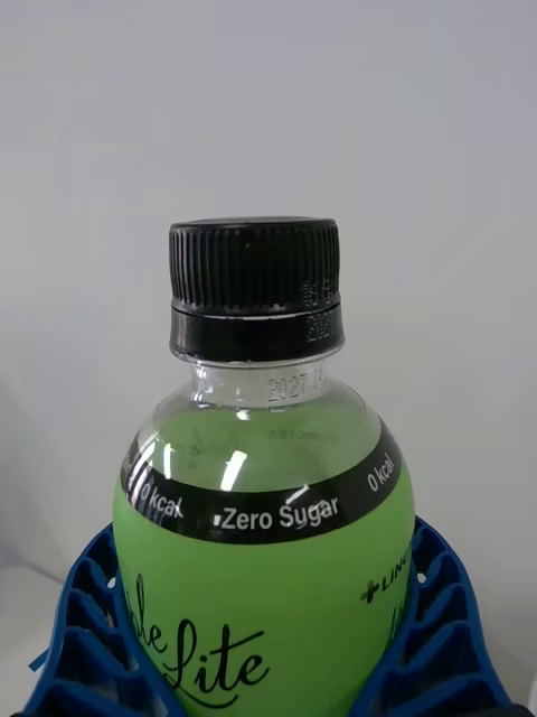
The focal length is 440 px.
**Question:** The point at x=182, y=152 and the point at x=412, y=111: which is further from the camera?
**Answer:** My answer is the point at x=182, y=152.

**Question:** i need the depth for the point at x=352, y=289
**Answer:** It's roughly 30.4 cm from the lens.

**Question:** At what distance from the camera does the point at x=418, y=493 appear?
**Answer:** 32.2 cm, roughly.

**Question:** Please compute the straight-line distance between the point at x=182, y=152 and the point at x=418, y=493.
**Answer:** Just about 31.9 cm.

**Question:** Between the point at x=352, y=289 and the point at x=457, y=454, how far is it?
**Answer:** About 13.3 cm, straight-line.

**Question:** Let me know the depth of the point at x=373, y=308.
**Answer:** Around 30.0 cm.

